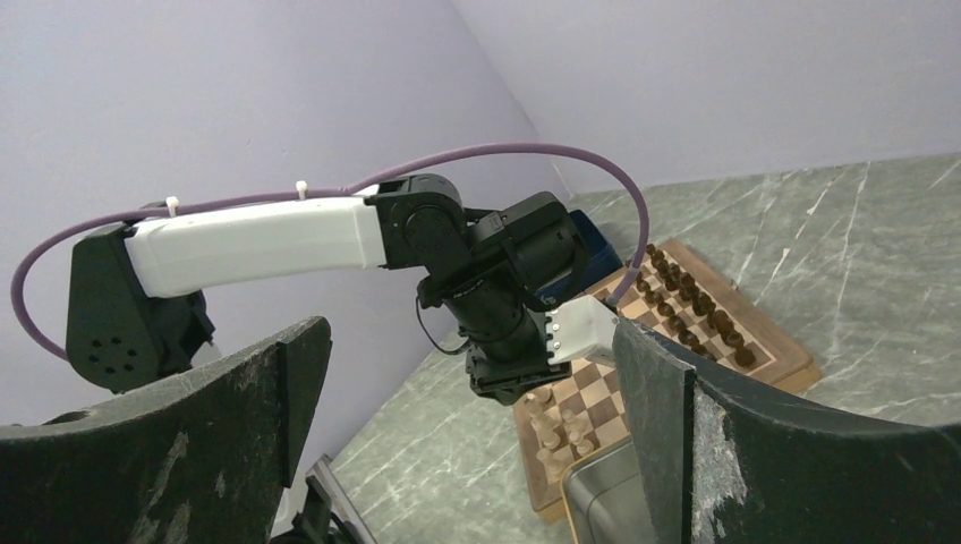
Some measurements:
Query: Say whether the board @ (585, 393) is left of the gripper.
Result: No.
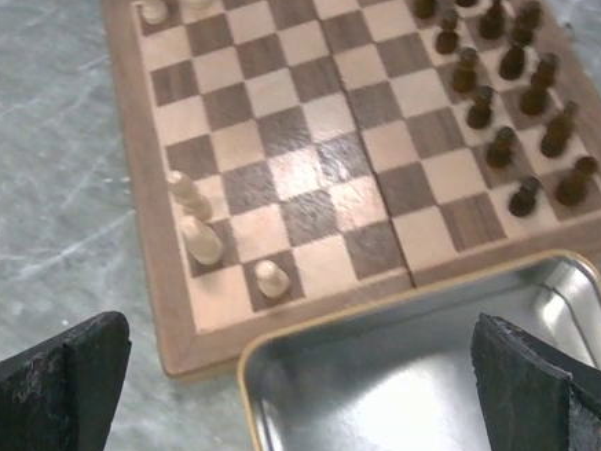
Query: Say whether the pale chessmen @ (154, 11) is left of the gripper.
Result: Yes.
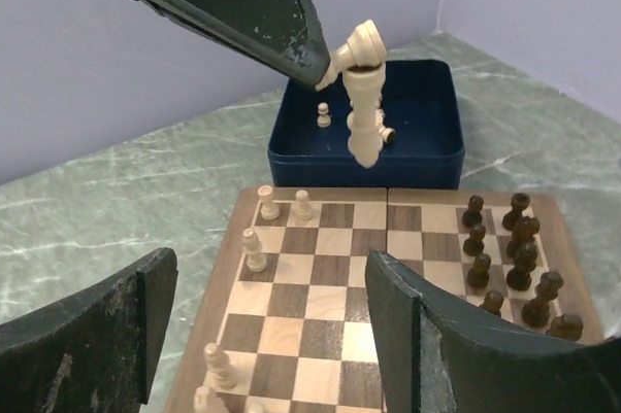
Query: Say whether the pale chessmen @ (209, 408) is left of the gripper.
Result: Yes.
